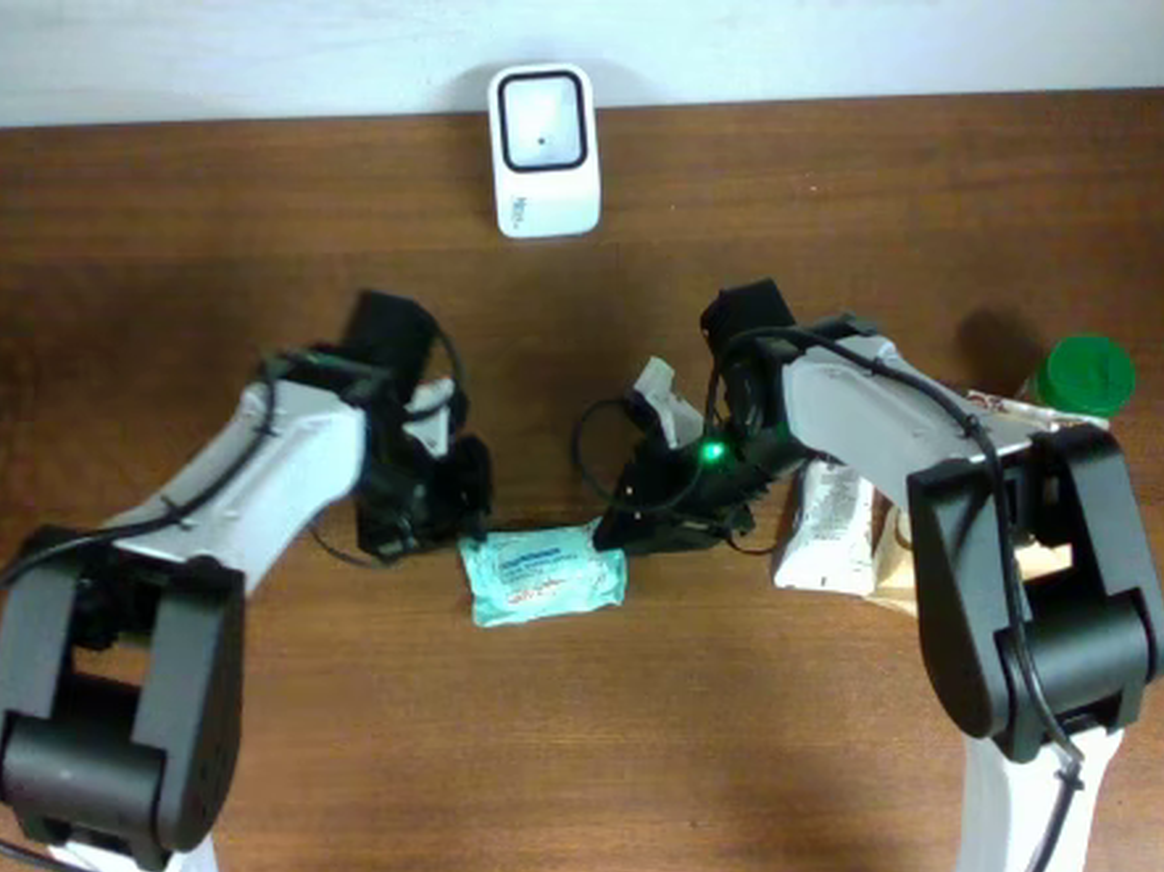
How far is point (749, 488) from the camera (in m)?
0.824
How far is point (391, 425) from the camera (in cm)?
68.9
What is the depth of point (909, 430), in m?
0.590
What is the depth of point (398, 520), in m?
0.807
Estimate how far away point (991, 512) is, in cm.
52.3
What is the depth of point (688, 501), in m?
0.840
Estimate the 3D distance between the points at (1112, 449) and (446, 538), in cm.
44.6
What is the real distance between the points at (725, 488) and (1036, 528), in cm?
28.0
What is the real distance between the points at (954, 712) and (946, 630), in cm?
4.5
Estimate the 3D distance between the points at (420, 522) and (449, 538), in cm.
3.0
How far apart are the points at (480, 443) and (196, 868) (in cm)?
35.3
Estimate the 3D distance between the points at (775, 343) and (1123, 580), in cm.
26.0
